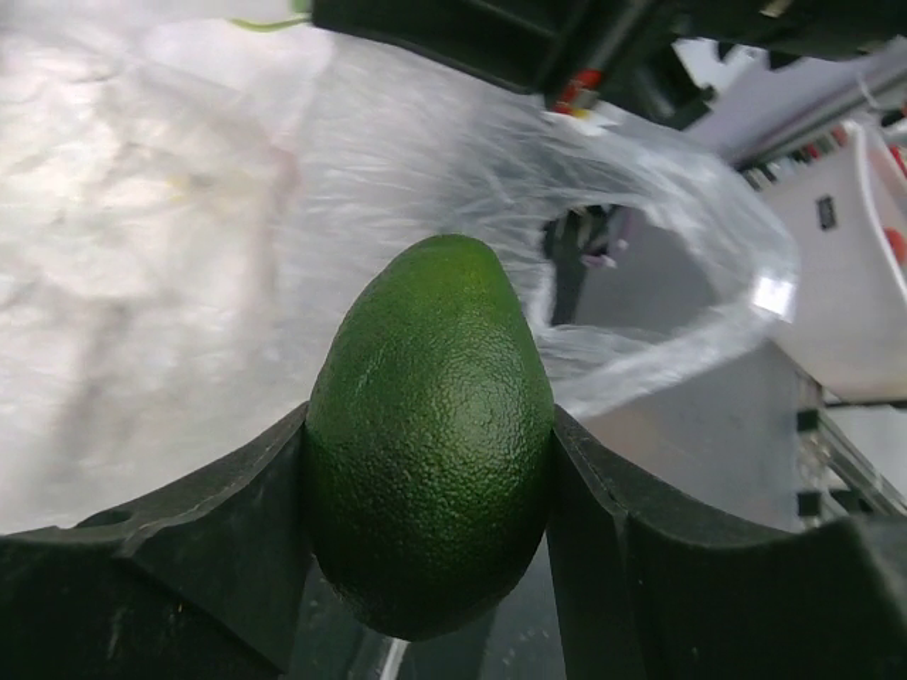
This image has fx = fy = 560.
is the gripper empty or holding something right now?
the gripper is closed around something, so it's not empty.
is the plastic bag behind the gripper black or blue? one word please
neither, it's clear
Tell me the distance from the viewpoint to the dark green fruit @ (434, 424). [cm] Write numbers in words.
Eleven centimetres
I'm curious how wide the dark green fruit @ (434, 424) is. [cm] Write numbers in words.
Five centimetres
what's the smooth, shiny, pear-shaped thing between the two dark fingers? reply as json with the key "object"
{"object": "avocado"}
